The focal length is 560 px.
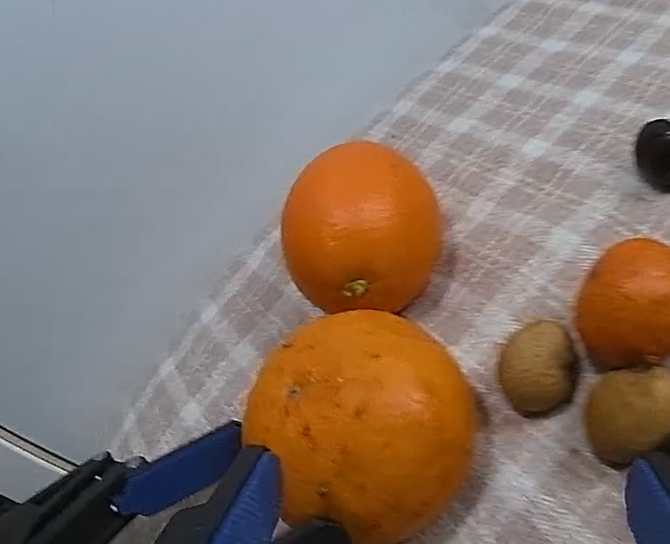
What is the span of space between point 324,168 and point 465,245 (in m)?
0.066

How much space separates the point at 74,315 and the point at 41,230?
53mm

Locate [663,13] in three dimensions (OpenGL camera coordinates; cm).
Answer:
(17.0, 14.7, -24.2)

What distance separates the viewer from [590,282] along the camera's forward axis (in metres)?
0.149

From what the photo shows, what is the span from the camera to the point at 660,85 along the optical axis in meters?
0.213

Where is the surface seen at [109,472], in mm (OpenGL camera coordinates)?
(-89, -73, -190)

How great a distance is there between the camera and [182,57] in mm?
271

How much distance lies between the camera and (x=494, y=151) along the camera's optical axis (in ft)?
0.822

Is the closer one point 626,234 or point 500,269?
point 626,234

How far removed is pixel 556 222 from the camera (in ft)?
0.666

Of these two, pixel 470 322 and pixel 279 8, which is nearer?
pixel 470 322

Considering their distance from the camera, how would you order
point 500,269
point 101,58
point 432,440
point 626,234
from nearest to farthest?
point 432,440
point 626,234
point 500,269
point 101,58

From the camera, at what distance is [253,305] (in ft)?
0.942

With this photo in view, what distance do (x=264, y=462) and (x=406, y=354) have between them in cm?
5.5

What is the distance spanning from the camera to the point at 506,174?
0.777 feet

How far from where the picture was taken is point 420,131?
29.5 cm

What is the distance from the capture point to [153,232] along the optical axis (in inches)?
11.81

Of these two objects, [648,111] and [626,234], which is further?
[648,111]

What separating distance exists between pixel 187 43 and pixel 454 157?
15.1 cm

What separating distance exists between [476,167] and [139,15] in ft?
0.613

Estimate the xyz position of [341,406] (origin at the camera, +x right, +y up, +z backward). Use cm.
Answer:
(0.1, -3.5, -14.2)

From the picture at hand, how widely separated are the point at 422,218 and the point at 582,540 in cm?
12.4

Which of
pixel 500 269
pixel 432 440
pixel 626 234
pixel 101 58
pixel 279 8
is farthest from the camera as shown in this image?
pixel 279 8
